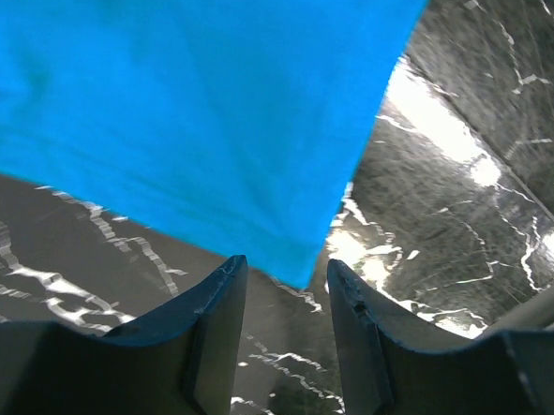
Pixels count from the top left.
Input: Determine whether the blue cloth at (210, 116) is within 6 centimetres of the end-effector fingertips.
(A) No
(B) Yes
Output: (A) No
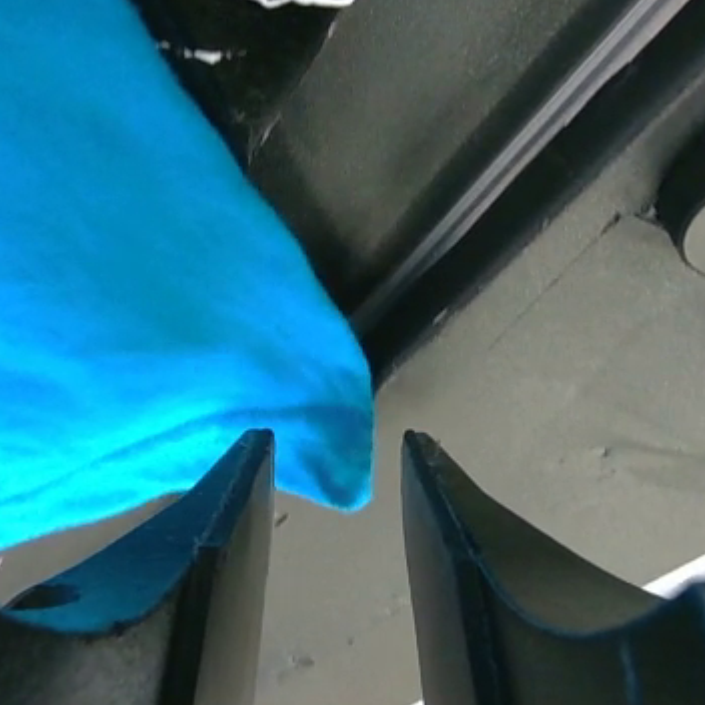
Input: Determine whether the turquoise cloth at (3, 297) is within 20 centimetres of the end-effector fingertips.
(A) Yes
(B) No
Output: (A) Yes
